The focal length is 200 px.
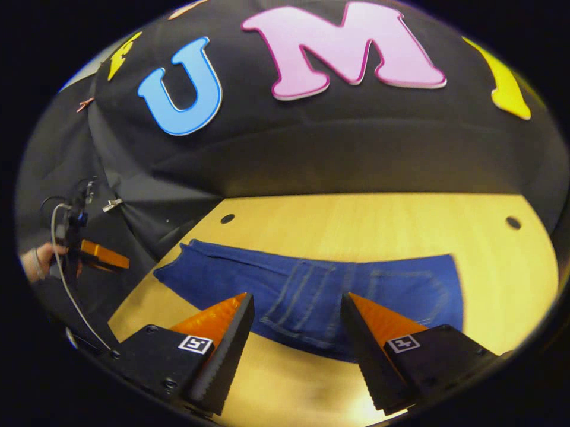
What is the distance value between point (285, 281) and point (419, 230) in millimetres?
290

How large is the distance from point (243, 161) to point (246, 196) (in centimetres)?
17.6

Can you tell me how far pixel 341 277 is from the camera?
0.898 ft

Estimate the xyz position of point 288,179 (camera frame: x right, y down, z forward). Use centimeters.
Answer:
(1.1, -10.9, 53.5)

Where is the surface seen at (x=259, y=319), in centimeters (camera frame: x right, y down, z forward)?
(-4.2, 18.9, 25.5)

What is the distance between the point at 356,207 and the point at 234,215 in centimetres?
38.9

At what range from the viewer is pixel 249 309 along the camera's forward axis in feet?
0.403

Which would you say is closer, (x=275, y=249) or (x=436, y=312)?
(x=436, y=312)

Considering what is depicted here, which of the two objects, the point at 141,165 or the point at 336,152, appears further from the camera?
the point at 141,165

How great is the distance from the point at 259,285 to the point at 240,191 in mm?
404

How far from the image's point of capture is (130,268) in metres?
0.663

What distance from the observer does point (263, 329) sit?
0.785ft

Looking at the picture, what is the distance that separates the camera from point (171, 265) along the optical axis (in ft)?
1.558

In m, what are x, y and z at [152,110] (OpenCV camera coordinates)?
(-0.420, -0.374, 0.401)

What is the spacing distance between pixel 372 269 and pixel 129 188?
938 millimetres

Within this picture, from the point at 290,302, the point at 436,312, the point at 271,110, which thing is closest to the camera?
the point at 436,312

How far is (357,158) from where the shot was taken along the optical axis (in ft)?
1.330

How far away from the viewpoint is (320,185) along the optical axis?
1.697ft

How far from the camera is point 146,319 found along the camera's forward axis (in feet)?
1.043

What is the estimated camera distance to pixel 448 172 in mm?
321

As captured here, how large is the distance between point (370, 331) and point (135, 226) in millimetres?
941

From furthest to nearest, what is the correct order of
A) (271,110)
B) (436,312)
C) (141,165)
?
(141,165), (271,110), (436,312)
